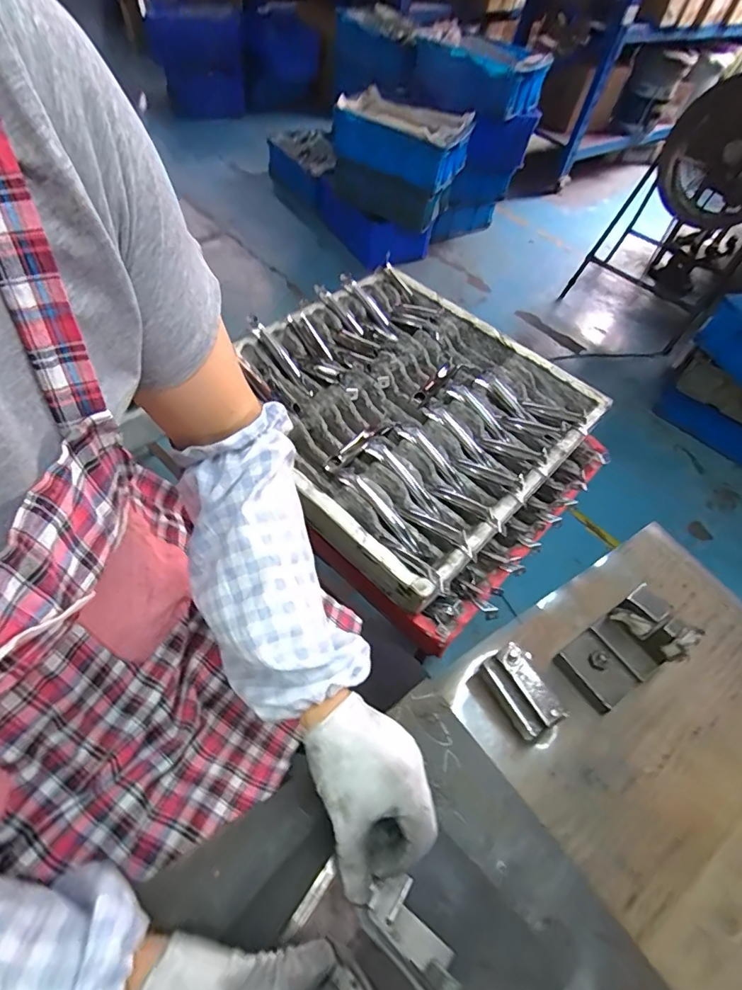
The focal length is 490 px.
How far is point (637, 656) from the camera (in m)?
0.422
